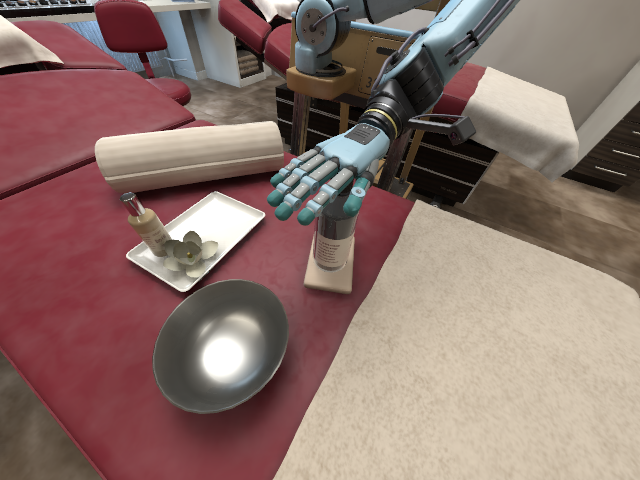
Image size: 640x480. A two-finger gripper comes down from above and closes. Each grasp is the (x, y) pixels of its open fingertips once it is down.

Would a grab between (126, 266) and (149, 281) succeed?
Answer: No

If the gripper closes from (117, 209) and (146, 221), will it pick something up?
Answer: Yes

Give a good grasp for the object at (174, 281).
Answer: [[120, 219], [157, 209]]

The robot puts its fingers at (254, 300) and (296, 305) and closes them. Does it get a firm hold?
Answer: No

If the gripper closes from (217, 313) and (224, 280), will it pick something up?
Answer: Yes

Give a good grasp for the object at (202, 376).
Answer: [[233, 368], [236, 421]]

